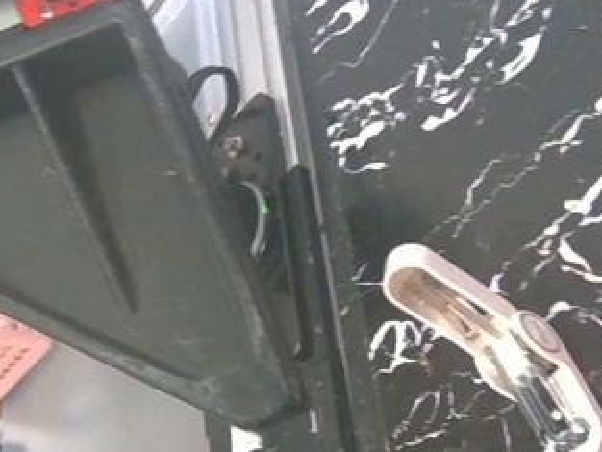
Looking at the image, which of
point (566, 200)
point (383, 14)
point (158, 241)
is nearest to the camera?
point (158, 241)

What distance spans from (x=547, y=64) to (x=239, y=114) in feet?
0.855

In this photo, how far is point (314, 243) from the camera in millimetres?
495

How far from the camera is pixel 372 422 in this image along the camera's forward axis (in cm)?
41.8

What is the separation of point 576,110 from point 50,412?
572mm

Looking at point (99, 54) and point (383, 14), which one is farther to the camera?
point (383, 14)

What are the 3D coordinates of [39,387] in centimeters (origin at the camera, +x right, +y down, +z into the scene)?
(-24.6, 15.4, 79.9)

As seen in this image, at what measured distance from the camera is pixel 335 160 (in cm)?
50.0

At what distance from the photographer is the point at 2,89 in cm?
16.0

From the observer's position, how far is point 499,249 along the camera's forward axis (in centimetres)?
37.8

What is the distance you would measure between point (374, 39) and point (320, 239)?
0.120 m

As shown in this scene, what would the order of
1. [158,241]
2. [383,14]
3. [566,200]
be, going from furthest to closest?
1. [383,14]
2. [566,200]
3. [158,241]

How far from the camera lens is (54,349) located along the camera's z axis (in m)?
0.790

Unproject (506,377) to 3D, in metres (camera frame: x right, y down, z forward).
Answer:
(0.084, 0.062, 0.330)

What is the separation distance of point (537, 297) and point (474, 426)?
2.53 inches

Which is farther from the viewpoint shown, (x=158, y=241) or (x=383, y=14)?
(x=383, y=14)

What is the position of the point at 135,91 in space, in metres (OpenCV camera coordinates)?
(-0.031, -0.025, 0.165)

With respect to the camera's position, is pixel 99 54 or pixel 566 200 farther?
pixel 566 200

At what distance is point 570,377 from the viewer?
318 millimetres

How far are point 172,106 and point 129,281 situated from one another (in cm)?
3.4

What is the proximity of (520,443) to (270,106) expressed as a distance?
30.6cm

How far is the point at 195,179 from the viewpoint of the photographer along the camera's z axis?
0.161 metres

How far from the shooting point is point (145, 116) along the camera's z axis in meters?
0.164
